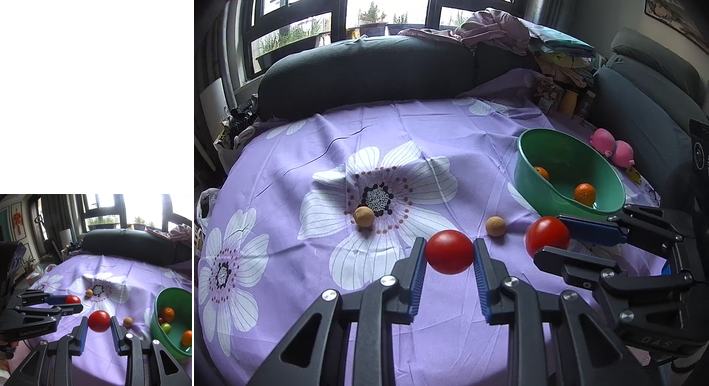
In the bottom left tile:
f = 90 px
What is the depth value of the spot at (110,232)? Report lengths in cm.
Somewhere near 61.7 cm.

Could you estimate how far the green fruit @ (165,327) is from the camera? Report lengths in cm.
15.8 cm or so.

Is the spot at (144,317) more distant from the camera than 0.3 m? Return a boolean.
False

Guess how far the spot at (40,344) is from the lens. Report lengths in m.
Estimated at 0.060 m.

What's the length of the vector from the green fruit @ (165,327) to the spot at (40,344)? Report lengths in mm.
245 mm

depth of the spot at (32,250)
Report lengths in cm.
Somewhere near 186.1 cm.

